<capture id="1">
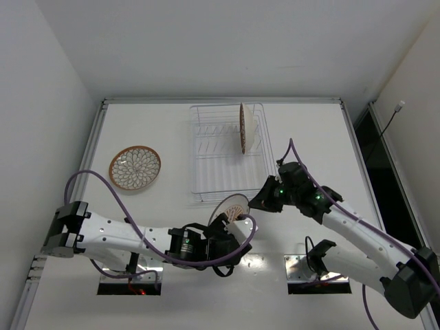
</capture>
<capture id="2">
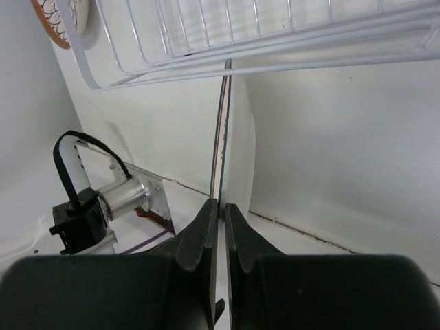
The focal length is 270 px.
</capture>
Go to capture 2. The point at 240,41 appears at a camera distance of 25.8 centimetres.
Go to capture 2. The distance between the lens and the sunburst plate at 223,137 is 15.3 centimetres.
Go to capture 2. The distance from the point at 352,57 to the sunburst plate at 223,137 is 12.2 centimetres.
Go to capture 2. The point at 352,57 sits 19.7 centimetres from the camera.
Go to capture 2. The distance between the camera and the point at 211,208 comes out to 12.8 centimetres.
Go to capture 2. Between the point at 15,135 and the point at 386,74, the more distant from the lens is the point at 15,135.
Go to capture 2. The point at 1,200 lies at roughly 66.9 centimetres from the camera.
